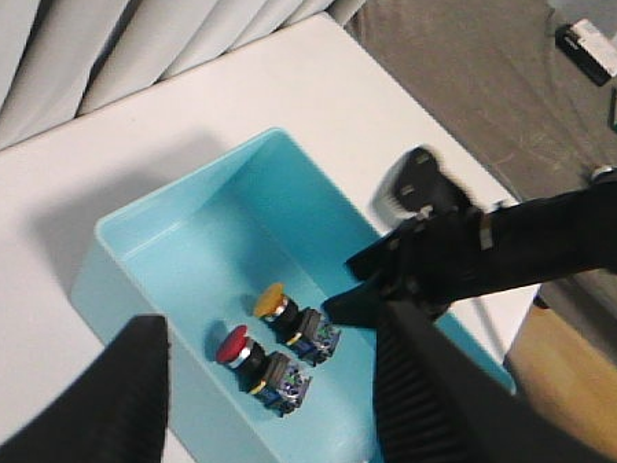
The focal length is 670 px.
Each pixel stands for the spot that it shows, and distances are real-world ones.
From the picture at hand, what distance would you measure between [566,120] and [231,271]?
2.789ft

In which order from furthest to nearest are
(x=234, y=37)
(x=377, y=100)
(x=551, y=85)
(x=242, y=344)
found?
(x=551, y=85) → (x=377, y=100) → (x=234, y=37) → (x=242, y=344)

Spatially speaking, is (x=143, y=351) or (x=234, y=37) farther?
(x=234, y=37)

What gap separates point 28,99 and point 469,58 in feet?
2.822

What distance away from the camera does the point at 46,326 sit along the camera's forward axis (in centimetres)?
52.5

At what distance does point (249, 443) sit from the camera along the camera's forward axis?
1.525 feet

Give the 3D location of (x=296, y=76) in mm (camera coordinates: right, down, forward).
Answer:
(-16, -203, 867)

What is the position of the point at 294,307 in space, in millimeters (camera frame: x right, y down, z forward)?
(-13, 69, 624)

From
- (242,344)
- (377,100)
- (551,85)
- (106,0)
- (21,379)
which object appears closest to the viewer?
(106,0)

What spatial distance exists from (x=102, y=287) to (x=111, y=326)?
37 millimetres

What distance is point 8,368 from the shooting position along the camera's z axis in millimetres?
496

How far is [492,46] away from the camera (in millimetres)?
1260

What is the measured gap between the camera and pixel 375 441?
0.636 metres

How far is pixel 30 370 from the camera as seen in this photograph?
0.504 metres

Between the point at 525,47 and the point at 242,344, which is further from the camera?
the point at 525,47

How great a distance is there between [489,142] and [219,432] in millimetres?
728

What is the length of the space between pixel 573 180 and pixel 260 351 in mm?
752

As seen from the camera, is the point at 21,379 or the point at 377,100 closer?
the point at 21,379

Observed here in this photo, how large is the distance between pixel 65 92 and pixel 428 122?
1.892ft

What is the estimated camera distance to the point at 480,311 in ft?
2.656

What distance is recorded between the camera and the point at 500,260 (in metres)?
0.463

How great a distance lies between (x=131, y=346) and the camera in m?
0.101

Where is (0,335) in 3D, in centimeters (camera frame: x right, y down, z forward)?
(-22.8, 7.7, 50.4)
